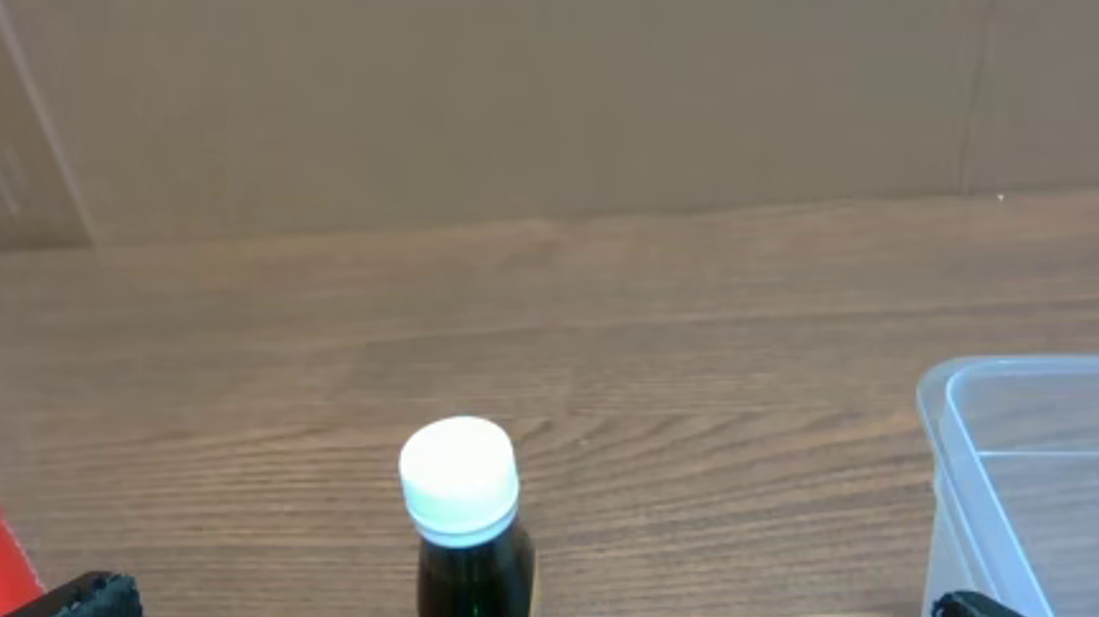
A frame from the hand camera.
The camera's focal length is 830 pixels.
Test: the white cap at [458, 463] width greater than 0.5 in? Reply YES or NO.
YES
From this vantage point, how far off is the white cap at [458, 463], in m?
0.209
